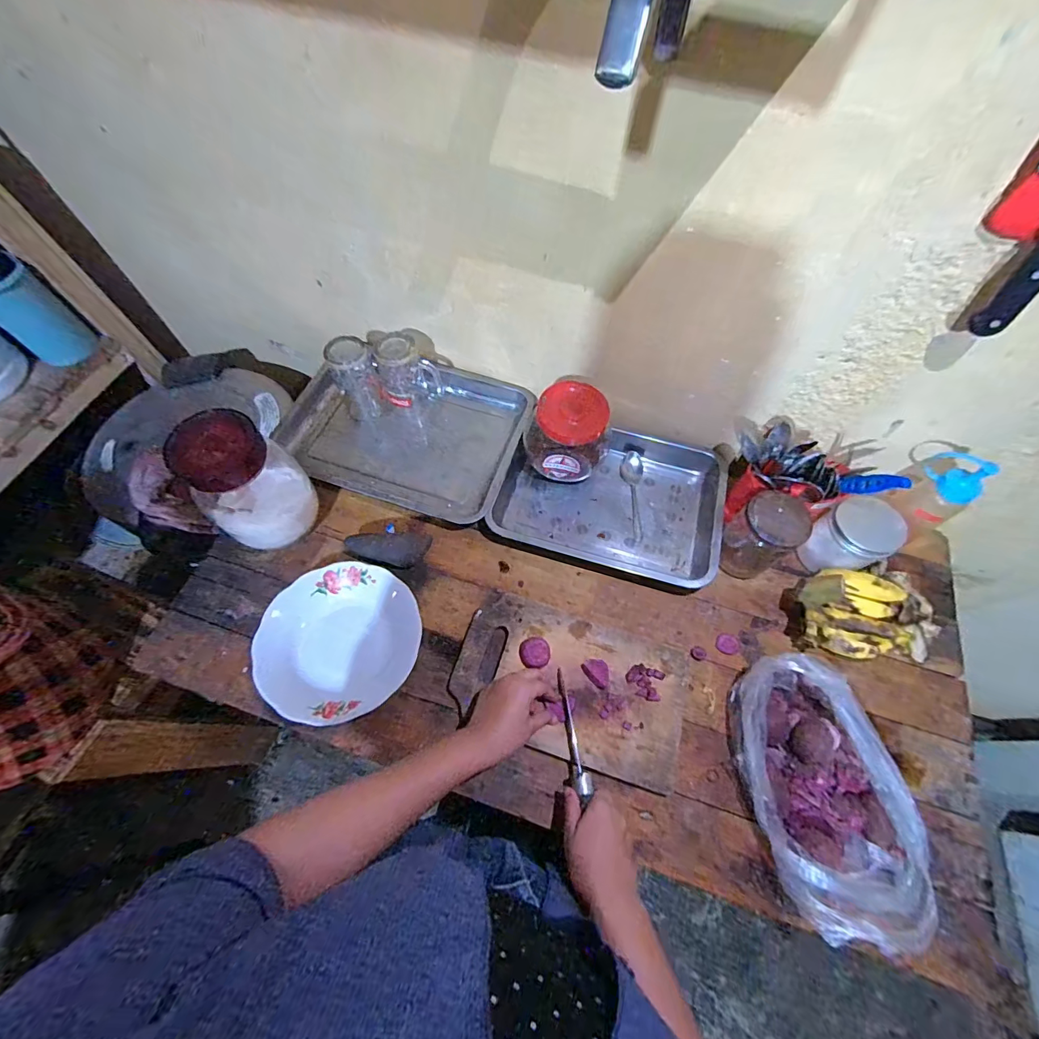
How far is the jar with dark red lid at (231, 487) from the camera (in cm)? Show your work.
Edge pixels: (182, 421), (300, 539)
True span across the line of sight ≈ 22.6 cm
Apparent span = √((300 − 182)² + (539 − 421)²) = 167 px
Focal length ≈ 450 px
Depth = focal length × true span / apparent span = 450 × 22.6 / 167 = 60.9 cm
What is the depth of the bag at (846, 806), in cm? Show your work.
Edge pixels: (778, 654), (896, 959)
True span across the line of sight ≈ 38.0 cm
Apparent span = √((896 − 778)² + (959 − 654)²) = 327 px
Depth = focal length × true span / apparent span = 450 × 38.0 / 327 = 52.3 cm
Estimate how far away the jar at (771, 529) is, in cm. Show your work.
Edge pixels: (723, 572), (801, 498)
True span across the line of sight ≈ 15.3 cm
Apparent span = √((801 − 723)² + (572 − 498)²) = 108 px
Depth = focal length × true span / apparent span = 450 × 15.3 / 108 = 63.8 cm
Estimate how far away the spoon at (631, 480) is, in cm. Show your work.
Edge pixels: (637, 451), (635, 541)
True span across the line of sight ≈ 14.4 cm
Apparent span = √((637 − 635)² + (541 − 451)²) = 90 px
Depth = focal length × true span / apparent span = 450 × 14.4 / 90 = 72.0 cm
